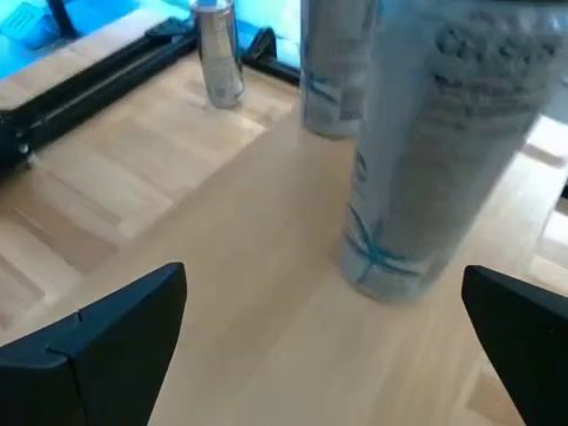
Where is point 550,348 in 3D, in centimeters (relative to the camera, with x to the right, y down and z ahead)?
(5.3, 2.7, 7.3)

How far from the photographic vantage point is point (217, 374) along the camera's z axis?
0.186m

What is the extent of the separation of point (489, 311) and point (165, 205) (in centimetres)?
39.2

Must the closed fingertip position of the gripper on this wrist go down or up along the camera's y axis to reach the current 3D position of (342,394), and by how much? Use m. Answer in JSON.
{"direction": "down", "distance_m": 0.066}

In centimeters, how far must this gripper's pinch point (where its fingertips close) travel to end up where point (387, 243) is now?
6.3

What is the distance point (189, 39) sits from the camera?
2.039 feet

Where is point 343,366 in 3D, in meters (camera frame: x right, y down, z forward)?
(0.029, 0.075, 0.186)

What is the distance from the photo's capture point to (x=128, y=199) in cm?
44.5

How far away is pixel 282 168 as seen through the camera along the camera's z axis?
0.267 meters

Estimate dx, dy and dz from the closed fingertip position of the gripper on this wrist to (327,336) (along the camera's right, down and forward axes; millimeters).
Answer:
(7, 45, 86)

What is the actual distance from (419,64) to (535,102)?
0.034 m

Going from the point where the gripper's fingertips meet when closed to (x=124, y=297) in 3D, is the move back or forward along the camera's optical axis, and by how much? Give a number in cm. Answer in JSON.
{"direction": "back", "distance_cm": 2.7}

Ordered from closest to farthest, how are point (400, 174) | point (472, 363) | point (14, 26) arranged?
point (400, 174) < point (472, 363) < point (14, 26)

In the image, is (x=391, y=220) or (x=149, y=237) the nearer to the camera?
(x=391, y=220)

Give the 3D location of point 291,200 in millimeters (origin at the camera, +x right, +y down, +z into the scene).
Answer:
(5, -8, 250)

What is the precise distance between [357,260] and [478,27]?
0.123 meters

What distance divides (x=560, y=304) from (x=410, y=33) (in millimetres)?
74

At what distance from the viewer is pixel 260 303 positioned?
20.7 centimetres

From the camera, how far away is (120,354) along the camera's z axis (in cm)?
7.3

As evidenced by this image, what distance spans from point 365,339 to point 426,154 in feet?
0.362

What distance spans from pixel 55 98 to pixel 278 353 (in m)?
0.526

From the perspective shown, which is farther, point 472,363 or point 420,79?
point 472,363

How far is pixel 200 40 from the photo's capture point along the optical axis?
0.472 meters

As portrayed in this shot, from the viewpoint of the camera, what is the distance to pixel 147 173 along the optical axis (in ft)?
1.537

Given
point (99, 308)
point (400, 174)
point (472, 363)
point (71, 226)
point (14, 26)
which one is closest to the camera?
point (99, 308)

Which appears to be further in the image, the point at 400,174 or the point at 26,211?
the point at 26,211

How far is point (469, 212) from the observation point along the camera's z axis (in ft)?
0.472
